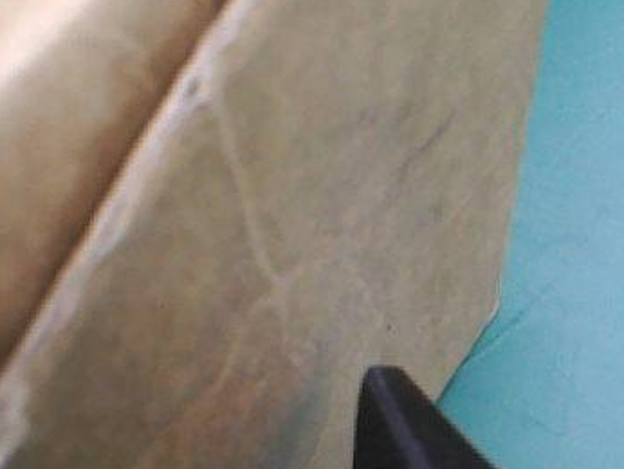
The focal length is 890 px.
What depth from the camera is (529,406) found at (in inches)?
9.22

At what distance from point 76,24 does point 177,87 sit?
1.1cm

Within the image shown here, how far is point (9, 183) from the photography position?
0.06 metres

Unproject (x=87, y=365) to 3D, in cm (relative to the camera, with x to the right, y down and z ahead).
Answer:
(-1.8, 1.1, 7.1)

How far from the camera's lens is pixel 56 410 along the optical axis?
2.75 inches

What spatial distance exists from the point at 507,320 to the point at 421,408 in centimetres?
14.0

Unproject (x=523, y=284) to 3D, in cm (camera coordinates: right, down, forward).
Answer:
(5.6, 1.3, 24.4)

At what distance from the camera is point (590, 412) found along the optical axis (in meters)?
0.23

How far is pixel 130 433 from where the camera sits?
0.08 metres

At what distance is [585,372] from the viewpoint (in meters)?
0.23

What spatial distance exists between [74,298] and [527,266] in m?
0.19

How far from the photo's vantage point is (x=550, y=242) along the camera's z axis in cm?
24.6

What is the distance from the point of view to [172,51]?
0.07 meters

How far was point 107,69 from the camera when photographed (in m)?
0.06

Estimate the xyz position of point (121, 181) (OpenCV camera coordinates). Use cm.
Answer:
(-1.5, -0.4, 6.8)
